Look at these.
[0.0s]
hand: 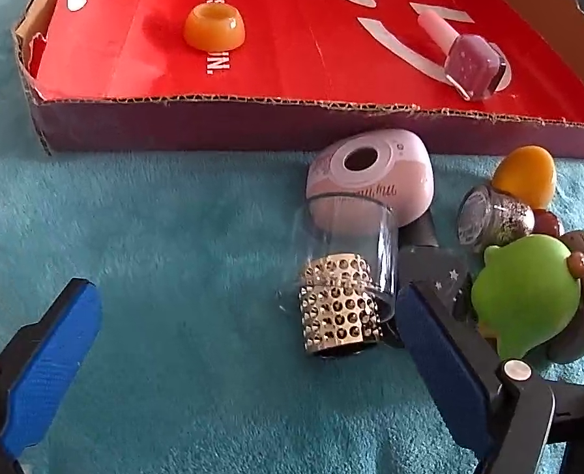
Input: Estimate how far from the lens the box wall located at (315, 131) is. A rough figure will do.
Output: 161 mm
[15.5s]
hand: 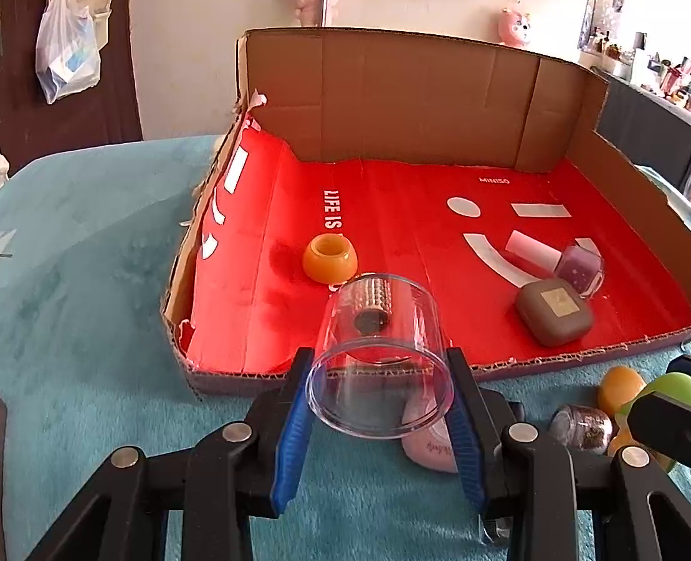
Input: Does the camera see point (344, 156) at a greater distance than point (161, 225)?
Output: yes
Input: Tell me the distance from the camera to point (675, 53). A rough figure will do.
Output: 1064 mm
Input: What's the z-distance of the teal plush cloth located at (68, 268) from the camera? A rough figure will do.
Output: 255 mm
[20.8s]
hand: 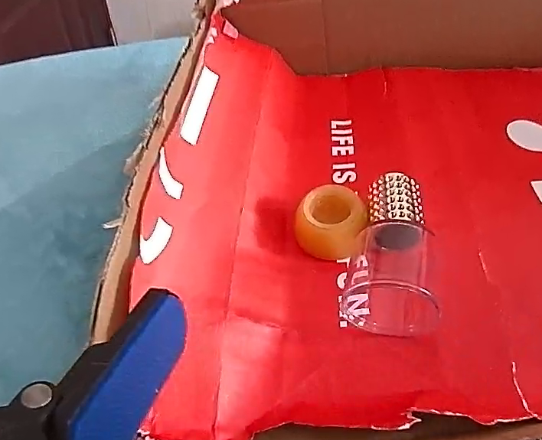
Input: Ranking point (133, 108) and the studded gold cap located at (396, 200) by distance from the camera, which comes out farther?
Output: point (133, 108)
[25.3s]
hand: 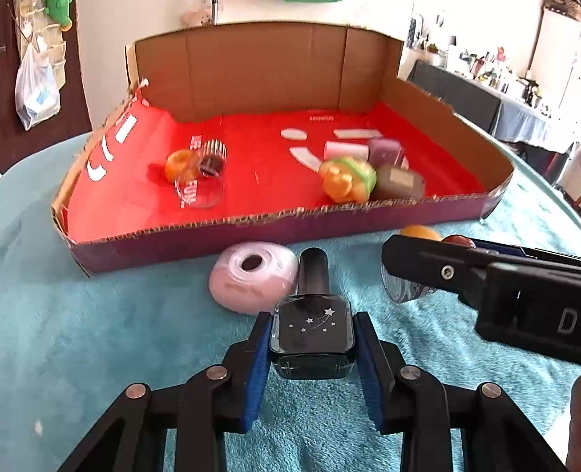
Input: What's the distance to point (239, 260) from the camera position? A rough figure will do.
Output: 155 mm
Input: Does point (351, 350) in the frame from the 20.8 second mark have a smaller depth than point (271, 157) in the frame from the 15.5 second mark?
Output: yes
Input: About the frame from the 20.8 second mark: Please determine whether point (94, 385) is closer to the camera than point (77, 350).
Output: yes
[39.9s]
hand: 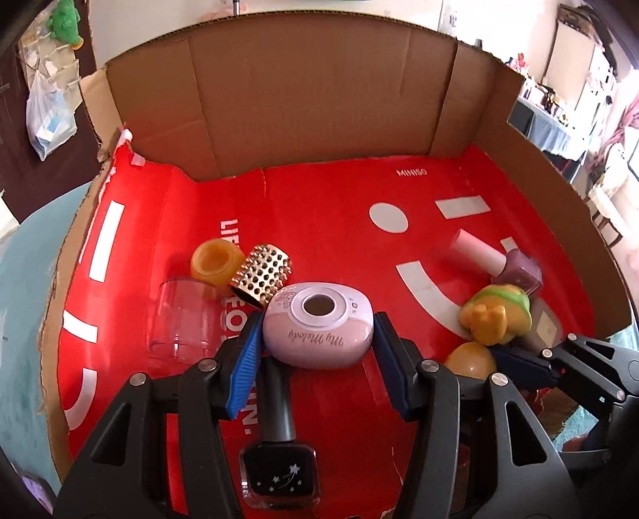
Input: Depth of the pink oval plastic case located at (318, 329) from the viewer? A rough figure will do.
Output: 99 mm
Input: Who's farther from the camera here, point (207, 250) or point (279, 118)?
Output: point (279, 118)
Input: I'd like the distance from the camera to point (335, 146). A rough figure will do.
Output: 207 mm
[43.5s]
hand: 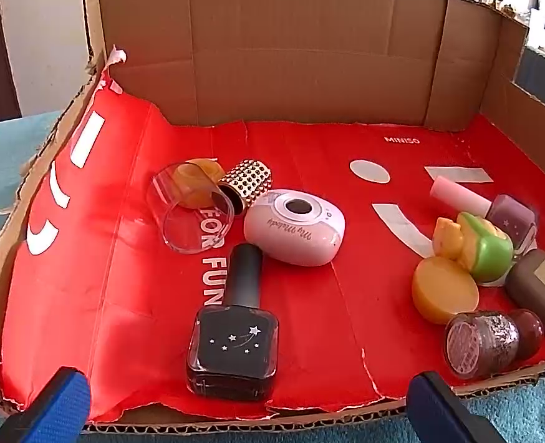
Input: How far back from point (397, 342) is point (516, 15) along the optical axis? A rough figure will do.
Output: 1046 mm
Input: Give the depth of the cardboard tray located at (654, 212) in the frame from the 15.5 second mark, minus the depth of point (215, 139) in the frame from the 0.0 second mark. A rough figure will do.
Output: 88 mm
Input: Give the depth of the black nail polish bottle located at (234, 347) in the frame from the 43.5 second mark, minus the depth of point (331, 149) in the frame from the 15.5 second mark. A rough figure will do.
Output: -229 mm
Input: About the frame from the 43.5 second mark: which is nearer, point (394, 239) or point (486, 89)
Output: point (394, 239)
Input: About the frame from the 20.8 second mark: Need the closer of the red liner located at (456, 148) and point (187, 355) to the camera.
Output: point (187, 355)
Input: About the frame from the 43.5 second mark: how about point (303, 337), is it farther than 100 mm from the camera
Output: yes
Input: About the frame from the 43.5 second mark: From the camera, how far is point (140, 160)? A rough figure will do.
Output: 243 mm
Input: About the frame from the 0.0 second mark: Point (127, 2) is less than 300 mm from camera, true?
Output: yes
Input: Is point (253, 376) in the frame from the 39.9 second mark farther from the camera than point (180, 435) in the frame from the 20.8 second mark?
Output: no
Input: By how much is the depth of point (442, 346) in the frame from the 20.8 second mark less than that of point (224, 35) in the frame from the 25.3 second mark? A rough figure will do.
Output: 91 mm
